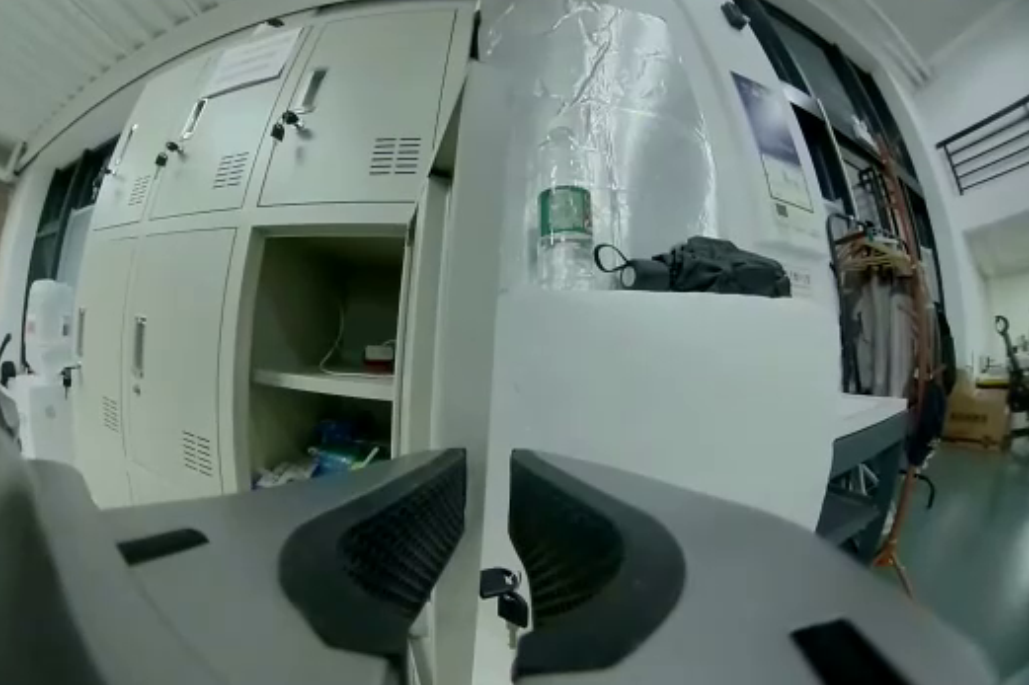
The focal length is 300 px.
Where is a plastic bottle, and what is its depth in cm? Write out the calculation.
Location: (563, 231)
Endpoints: (536, 210), (591, 208)
Apparent size = √((591 − 536)² + (210 − 208)²) = 55 px
Actual size ≈ 6.2 cm
Distance = focal length × actual size / apparent size = 300 × 6.2 / 55 = 33.8 cm
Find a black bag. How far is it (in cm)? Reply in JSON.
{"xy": [702, 269], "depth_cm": 31.2}
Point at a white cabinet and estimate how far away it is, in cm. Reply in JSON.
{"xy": [652, 403], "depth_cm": 26.7}
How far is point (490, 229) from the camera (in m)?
0.12
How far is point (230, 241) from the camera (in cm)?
35.7
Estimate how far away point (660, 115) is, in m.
0.43
